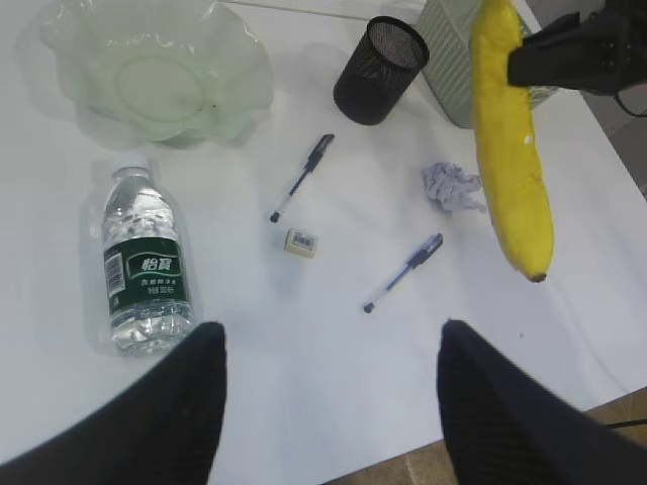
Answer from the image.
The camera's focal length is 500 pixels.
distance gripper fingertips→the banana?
Distance from the claw tips to the banana is estimated at 23.8 cm.
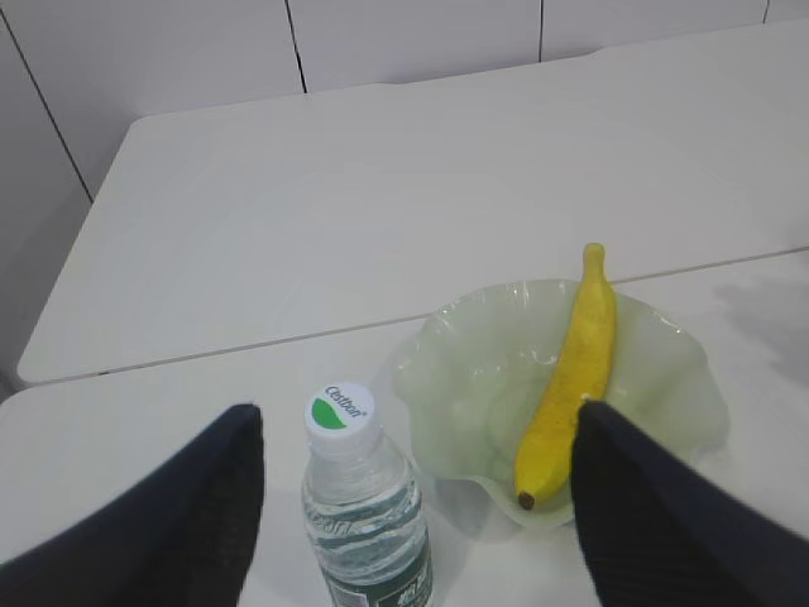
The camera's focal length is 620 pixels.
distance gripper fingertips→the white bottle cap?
Distance from the claw tips to the white bottle cap is estimated at 13.7 cm.
